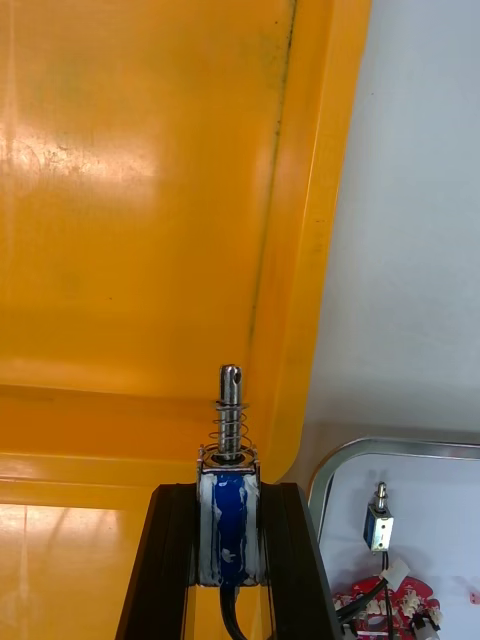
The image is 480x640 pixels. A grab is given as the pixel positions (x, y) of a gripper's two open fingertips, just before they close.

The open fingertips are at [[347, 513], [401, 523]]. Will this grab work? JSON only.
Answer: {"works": true}

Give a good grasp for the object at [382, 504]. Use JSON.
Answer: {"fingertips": [[353, 509], [399, 510]]}

